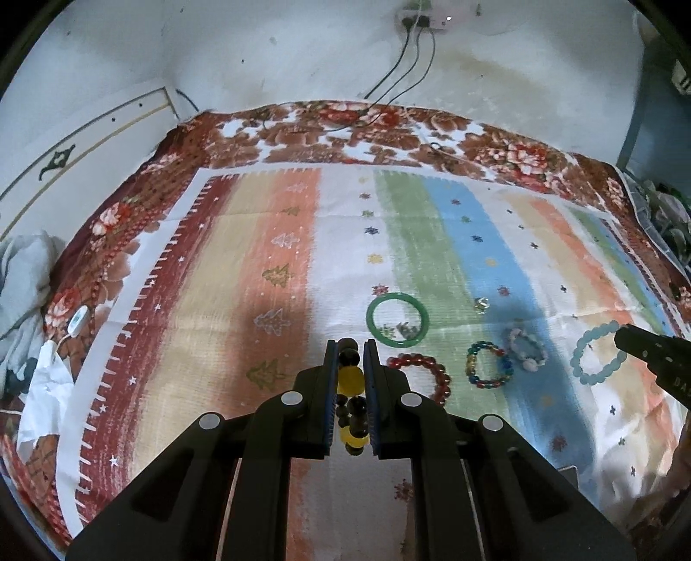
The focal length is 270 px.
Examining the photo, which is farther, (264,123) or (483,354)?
(264,123)

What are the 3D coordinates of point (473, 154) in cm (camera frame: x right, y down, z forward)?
(39.7, -42.1, 71.4)

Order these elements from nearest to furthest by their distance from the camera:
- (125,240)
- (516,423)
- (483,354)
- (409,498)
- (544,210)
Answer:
(409,498) < (516,423) < (483,354) < (125,240) < (544,210)

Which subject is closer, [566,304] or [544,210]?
[566,304]

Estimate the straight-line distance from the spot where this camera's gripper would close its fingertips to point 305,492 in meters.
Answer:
0.154

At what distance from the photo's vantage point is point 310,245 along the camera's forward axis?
38.8 centimetres

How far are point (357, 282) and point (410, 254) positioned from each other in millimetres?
101

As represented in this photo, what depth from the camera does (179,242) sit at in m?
0.385

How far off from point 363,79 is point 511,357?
961 millimetres

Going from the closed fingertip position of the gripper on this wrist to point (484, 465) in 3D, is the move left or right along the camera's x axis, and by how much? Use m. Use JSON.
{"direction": "right", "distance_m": 0.034}

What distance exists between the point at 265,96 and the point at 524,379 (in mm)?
1123

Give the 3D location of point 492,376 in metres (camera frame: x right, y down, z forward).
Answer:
(0.164, 0.107, 0.263)

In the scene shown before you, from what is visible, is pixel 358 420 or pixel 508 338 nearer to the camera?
pixel 358 420

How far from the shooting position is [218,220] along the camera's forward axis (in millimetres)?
427

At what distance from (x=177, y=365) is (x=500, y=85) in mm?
1232

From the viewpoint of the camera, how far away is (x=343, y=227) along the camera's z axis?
1.383 feet

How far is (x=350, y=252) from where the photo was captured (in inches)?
15.09

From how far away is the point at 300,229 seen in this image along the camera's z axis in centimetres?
41.2

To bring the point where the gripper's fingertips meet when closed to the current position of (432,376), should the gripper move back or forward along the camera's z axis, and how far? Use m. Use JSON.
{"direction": "forward", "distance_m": 0.133}

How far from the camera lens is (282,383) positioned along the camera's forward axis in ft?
0.817

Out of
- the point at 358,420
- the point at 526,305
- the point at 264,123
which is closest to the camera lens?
the point at 358,420

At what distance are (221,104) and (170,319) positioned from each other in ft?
3.155

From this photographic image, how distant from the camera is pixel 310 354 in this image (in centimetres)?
27.6

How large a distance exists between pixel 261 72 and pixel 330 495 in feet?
3.767

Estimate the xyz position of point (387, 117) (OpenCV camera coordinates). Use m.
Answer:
(0.129, -0.578, 0.778)

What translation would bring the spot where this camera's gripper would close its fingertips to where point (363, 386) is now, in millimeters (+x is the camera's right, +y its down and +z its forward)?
(6, 9, -21)

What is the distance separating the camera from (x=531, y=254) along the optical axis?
0.417 m
